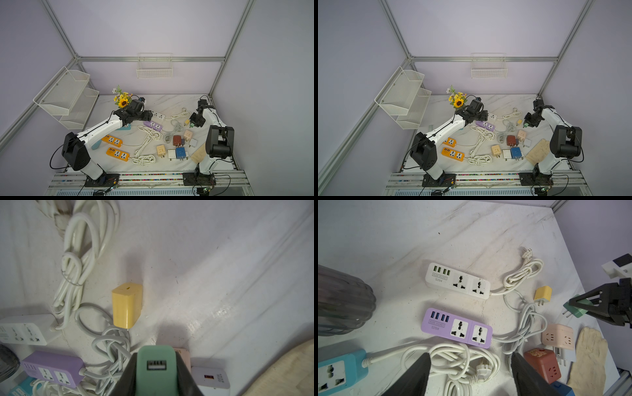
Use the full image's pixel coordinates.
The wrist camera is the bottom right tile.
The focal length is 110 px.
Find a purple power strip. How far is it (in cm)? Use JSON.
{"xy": [456, 328], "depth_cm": 24.0}
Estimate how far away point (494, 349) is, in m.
0.289
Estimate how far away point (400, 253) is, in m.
0.267
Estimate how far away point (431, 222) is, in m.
0.311
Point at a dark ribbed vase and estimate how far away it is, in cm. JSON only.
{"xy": [343, 305], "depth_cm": 15.6}
